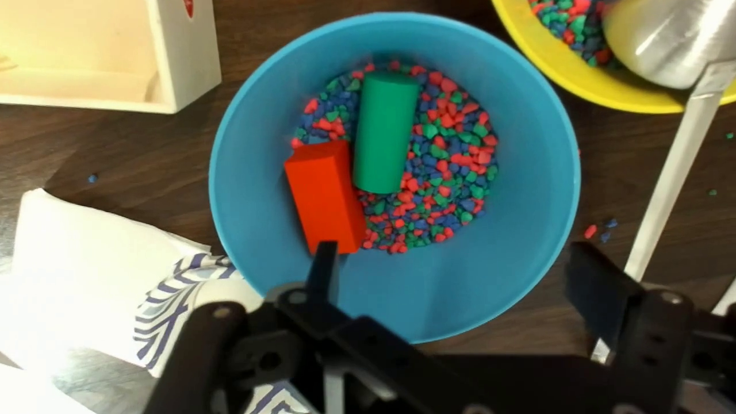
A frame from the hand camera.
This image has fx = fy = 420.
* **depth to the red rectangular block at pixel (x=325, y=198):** 9.0 inches.
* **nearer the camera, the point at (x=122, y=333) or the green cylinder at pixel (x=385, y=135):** The green cylinder at pixel (x=385, y=135).
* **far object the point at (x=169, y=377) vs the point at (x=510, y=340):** The point at (x=510, y=340).
